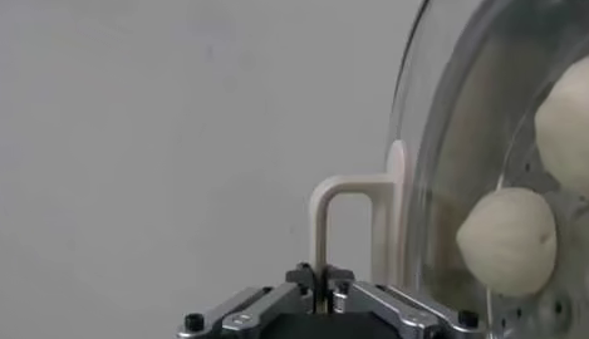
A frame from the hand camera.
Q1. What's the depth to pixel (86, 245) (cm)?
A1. 55.3 centimetres

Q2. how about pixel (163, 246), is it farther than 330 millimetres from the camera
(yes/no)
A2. yes

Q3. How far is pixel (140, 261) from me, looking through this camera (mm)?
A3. 555 millimetres

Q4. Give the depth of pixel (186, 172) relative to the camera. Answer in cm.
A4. 54.8 centimetres

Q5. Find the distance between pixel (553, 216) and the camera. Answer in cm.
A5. 27.5 centimetres

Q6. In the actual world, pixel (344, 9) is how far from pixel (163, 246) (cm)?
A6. 39.3 centimetres

